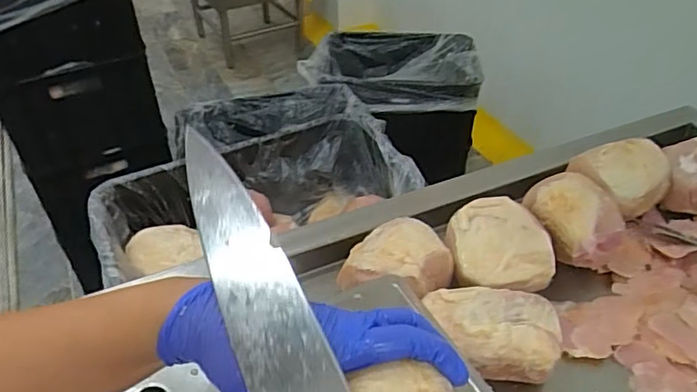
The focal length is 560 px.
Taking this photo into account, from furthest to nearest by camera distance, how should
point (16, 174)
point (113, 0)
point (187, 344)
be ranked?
point (16, 174), point (113, 0), point (187, 344)

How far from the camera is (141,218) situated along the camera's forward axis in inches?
39.78

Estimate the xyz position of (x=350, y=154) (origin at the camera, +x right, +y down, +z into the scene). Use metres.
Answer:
(0.004, -0.083, 1.105)

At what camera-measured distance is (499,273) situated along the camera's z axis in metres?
0.630

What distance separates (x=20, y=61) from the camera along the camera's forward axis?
3.989 ft

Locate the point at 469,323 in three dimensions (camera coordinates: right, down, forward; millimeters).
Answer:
(116, 123, 533)

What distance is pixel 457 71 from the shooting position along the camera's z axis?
1.855 metres

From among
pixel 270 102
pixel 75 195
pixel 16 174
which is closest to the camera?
pixel 75 195

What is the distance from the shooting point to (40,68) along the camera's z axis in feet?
4.072

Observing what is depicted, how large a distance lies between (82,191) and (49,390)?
1.224 m

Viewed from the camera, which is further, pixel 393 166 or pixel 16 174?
pixel 16 174

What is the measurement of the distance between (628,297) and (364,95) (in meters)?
1.178

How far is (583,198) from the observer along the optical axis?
667 millimetres

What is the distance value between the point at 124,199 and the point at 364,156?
45.2 cm

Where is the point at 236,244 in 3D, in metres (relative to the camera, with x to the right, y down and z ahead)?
(-0.060, 0.026, 0.294)

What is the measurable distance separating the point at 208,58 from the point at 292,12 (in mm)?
488

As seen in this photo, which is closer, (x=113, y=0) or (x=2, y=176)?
(x=113, y=0)

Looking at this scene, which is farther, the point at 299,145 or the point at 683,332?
the point at 299,145

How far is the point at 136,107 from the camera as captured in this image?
1391 millimetres

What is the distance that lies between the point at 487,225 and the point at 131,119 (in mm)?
1047

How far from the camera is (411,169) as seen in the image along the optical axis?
0.982m

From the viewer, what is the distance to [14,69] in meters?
1.219

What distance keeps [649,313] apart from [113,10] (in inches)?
47.81
